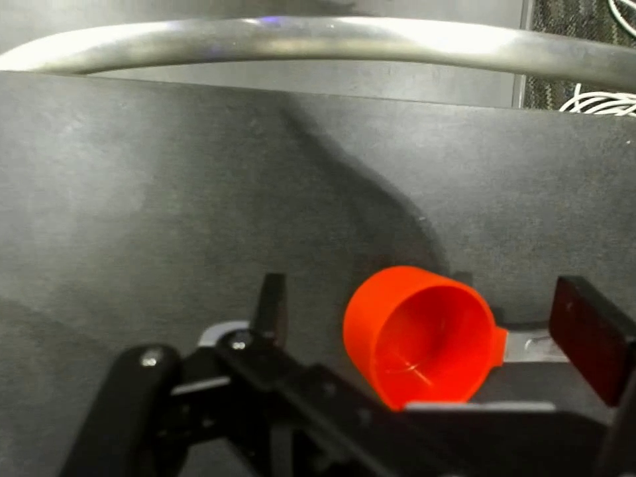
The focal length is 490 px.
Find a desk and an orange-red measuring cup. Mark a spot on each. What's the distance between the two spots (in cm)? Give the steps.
Desk: pixel (173, 199), depth ≈ 21.1 cm
Orange-red measuring cup: pixel (420, 338), depth ≈ 21.3 cm
Gap across the image ≈ 12.3 cm
Depth gap = 21.3 - 21.1 = 0.2 cm
Straight-line distance = √(gap across the image² + depth gap²) = √(12.3² + 0.2²) = 12.3 cm
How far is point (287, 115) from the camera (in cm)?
20.7
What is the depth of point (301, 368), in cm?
9.7
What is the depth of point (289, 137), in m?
0.208
